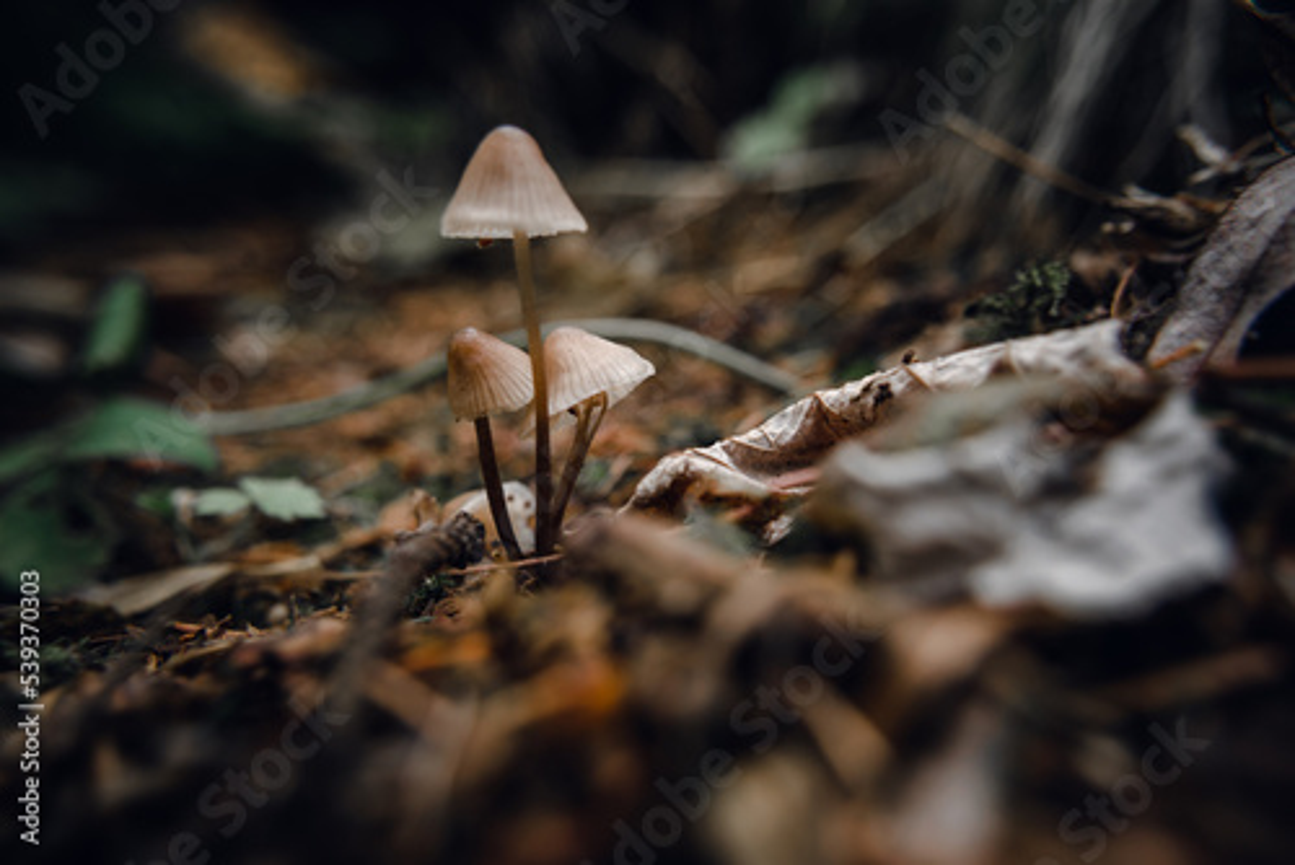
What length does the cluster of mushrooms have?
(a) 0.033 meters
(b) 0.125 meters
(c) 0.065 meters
(c)
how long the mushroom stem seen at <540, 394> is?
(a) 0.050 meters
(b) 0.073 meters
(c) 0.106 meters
(a)
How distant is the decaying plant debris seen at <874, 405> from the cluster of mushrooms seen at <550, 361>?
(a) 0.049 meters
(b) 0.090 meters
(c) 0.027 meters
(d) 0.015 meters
(a)
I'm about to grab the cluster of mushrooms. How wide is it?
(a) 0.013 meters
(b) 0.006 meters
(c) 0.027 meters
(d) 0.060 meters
(c)
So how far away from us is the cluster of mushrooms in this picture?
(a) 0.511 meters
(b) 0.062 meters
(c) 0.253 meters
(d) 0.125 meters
(d)
